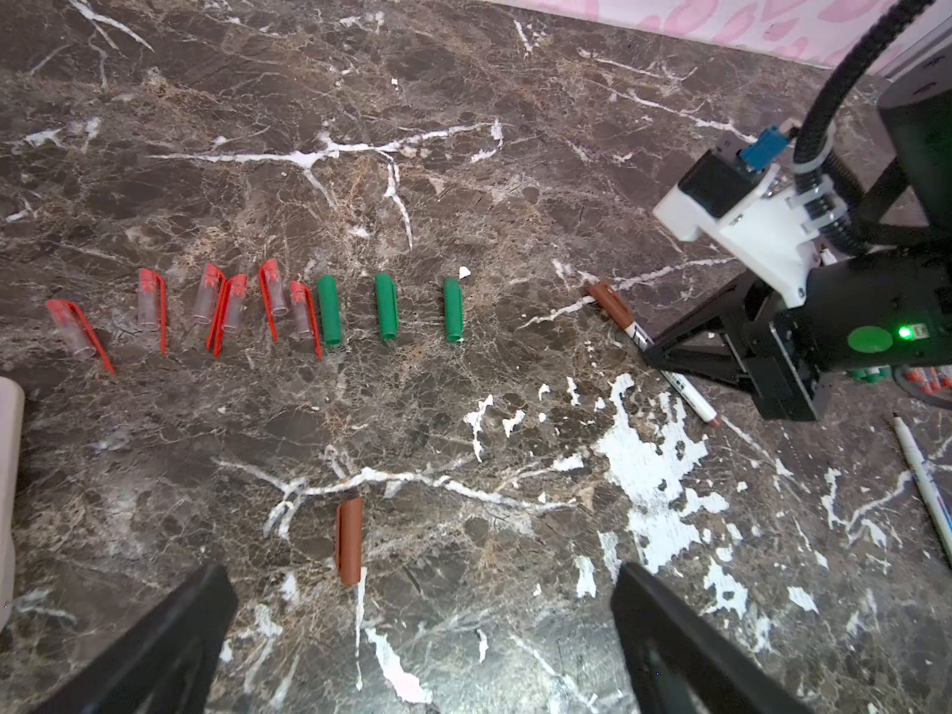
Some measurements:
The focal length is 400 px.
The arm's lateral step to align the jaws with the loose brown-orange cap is 37 millimetres to the left.
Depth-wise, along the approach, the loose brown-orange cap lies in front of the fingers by 97 millimetres.
